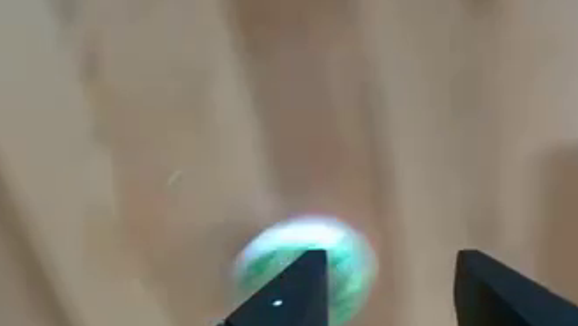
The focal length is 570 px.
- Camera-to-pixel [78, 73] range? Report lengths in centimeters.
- 20.1 centimetres.
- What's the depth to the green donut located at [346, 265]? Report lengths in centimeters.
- 23.9 centimetres.
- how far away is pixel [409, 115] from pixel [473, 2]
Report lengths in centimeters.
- 4.5 centimetres.
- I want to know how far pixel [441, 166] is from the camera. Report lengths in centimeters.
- 22.0 centimetres.
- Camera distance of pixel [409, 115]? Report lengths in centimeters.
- 21.0 centimetres.
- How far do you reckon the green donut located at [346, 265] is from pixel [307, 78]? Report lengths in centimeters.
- 8.3 centimetres.
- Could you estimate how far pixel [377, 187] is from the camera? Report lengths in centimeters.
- 22.4 centimetres.
